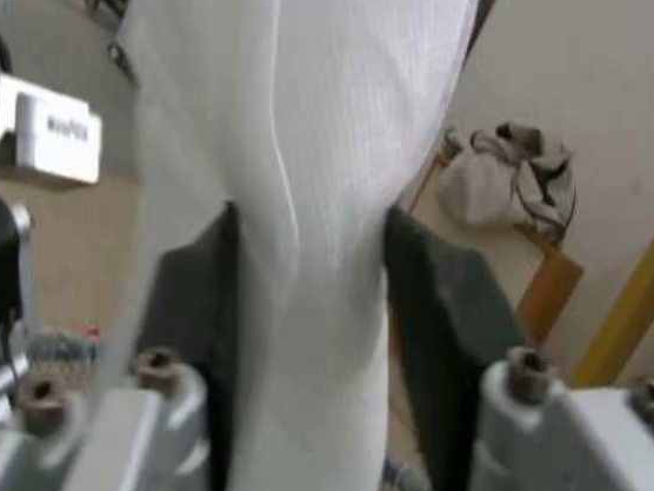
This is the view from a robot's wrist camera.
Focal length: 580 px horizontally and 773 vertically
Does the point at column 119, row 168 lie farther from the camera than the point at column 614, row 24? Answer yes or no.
No.

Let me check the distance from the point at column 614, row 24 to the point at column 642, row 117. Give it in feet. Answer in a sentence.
The point at column 642, row 117 lies at a distance from the point at column 614, row 24 of about 0.8 feet.

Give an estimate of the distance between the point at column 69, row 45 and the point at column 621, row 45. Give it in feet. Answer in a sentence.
The distance separating the point at column 69, row 45 and the point at column 621, row 45 is roughly 6.2 feet.

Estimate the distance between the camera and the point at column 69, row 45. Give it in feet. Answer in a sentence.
In camera coordinates, the point at column 69, row 45 has a depth of 6.6 feet.

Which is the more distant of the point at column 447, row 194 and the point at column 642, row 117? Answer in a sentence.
Ranking the point at column 447, row 194 and the point at column 642, row 117 by depth, the farther comes out as the point at column 642, row 117.

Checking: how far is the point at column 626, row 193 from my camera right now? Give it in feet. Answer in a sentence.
The point at column 626, row 193 sits 6.2 feet from the camera.

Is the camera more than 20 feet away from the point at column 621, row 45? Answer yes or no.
No.

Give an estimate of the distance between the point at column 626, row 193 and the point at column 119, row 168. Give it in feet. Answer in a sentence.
The estimated distance from the point at column 119, row 168 to the point at column 626, row 193 is 5.0 feet.

